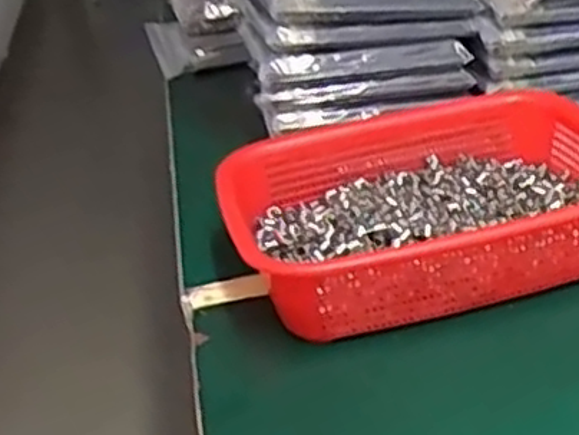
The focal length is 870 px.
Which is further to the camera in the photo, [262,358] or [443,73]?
[443,73]

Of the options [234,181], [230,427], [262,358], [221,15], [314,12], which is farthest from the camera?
[221,15]

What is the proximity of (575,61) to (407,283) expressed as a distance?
1.191 ft

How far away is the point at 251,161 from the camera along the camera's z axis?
700 mm

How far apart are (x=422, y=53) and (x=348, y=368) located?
35.4 centimetres

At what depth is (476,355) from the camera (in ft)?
1.792

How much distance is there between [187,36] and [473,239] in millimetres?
778

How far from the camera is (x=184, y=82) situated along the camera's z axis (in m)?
1.192

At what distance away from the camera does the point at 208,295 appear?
65.9 cm

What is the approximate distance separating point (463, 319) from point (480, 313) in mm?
13

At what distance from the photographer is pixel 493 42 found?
0.778 meters

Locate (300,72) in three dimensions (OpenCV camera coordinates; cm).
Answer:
(1.0, -12.6, 78.4)

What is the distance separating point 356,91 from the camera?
796 mm

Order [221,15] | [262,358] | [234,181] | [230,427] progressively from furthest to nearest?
[221,15] > [234,181] > [262,358] > [230,427]

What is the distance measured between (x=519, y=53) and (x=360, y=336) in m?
0.342

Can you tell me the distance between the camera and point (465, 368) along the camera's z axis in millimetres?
537

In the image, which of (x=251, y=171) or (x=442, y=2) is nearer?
(x=251, y=171)

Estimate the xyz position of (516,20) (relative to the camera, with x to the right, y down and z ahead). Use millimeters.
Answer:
(199, -172, 766)

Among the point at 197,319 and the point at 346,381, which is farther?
the point at 197,319

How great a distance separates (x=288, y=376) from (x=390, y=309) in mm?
80

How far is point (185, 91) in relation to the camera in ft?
3.933

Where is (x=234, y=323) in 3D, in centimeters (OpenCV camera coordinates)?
(-3.9, 7.5, 62.1)

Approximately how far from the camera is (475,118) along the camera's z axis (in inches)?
28.45
